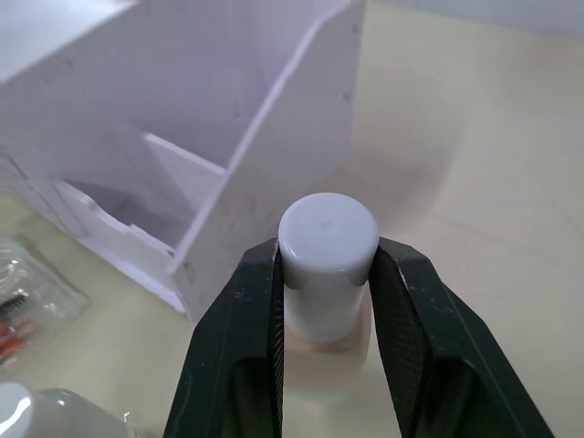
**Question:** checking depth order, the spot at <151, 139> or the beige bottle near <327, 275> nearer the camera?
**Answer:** The beige bottle near <327, 275>.

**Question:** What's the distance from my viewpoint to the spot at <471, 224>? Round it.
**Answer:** About 27 cm.

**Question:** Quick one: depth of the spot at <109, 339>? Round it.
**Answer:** About 22 cm.

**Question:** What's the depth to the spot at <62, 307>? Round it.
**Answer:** About 23 cm.

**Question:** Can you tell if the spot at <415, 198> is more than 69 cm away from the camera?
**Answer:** No.

